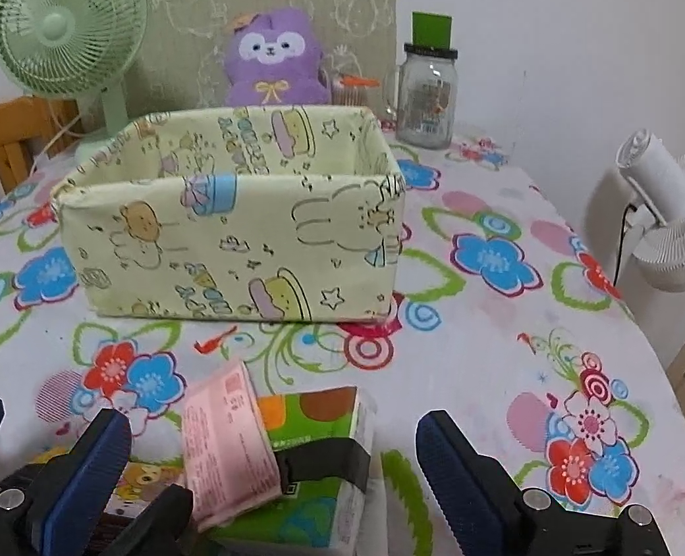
1. Estimate how far from the lens the spot at pixel [314, 378] is.
I'd say 0.220m.
2. depth check: the spot at pixel [226, 332] vs the spot at pixel [473, 256], which is farther
The spot at pixel [473, 256] sits farther back.
3. In three-dimensional space, how far apart are the spot at pixel [473, 256] and the spot at pixel [154, 410]?
It comes to 0.264m.
4. In this picture, how far from the camera is the spot at pixel [154, 410]?
0.192m from the camera.
